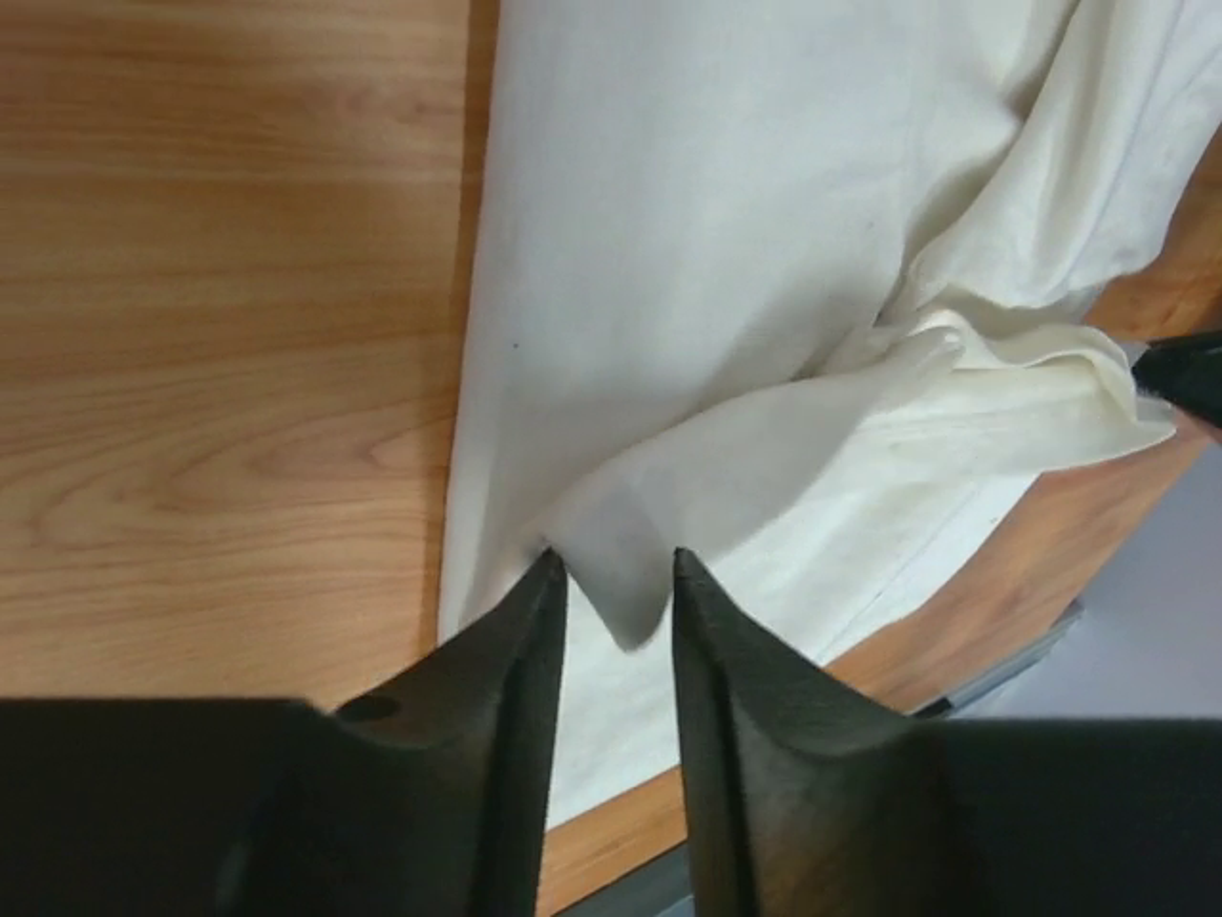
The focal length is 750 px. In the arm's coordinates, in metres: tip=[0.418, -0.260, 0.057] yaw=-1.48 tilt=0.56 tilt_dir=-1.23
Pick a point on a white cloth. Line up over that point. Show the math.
White cloth: pixel (783, 224)
Spot straight below the gripper: (589, 529)
Gap right in the picture ≈ 0.058 m
Gap up in the picture ≈ 0.046 m
Picture right, in the arm's axes = (cos(yaw), sin(yaw)) = (cos(-1.48), sin(-1.48)) = (0.091, -0.996)
Picture up, in the arm's axes = (-sin(yaw), cos(yaw)) = (0.996, 0.091)
Move = gap right × picture right + gap up × picture up = 0.058 × (0.091, -0.996) + 0.046 × (0.996, 0.091) = (0.051, -0.054) m
Target = tip + move = (0.418, -0.260) + (0.051, -0.054) = (0.469, -0.314) m
Distance to move = √(0.051² + (-0.054)²) = 0.074 m
Lined up already (within 0.02 m)? 0.074 ≥ 0.02, so no
